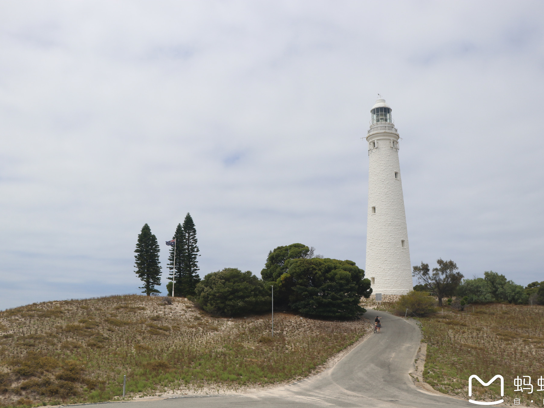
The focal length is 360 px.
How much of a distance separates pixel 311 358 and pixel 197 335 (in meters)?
8.60

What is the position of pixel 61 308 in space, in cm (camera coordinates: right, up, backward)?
(-1605, -804, -2794)

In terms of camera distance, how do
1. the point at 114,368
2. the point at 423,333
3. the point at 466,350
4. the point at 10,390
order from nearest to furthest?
the point at 10,390 → the point at 114,368 → the point at 466,350 → the point at 423,333

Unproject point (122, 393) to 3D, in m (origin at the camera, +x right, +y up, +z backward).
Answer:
(-6.35, -8.06, -15.49)

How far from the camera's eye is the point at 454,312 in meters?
34.0

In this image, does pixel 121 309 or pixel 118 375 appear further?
pixel 121 309

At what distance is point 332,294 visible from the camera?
30.3 metres

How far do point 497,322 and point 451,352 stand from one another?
10.6 metres

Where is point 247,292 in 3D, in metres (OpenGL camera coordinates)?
(-2.00, -7.34, -29.95)

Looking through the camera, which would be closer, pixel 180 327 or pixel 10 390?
pixel 10 390

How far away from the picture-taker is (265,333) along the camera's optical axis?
2603 cm

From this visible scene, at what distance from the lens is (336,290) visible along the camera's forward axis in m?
31.0

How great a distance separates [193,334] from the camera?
25204 millimetres

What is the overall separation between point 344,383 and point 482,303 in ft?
87.5

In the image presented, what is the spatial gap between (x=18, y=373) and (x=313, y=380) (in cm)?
1323

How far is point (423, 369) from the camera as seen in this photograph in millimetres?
18571

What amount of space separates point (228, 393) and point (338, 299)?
54.1 ft

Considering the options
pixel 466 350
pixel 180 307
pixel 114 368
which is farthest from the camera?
pixel 180 307

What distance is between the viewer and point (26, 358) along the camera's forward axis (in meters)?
17.7

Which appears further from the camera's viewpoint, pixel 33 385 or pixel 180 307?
pixel 180 307

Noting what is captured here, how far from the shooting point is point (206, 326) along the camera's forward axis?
27.0 m

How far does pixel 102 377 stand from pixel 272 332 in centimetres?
1180

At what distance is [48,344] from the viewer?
20.2 meters
